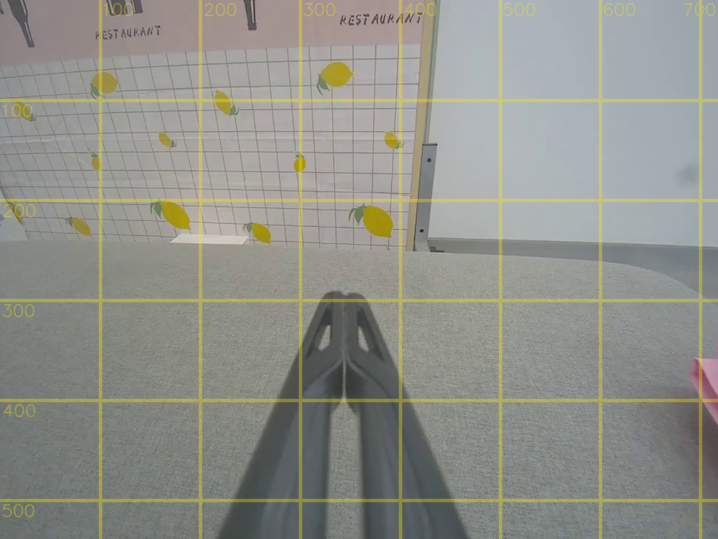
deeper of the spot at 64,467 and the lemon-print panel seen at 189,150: the lemon-print panel seen at 189,150
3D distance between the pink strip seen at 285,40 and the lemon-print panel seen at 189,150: 375 mm
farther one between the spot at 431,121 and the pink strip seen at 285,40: the spot at 431,121
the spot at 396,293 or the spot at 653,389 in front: the spot at 653,389
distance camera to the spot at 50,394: 270 mm
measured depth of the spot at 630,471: 234 mm
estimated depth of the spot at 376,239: 1037 mm
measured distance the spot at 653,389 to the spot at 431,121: 892 mm
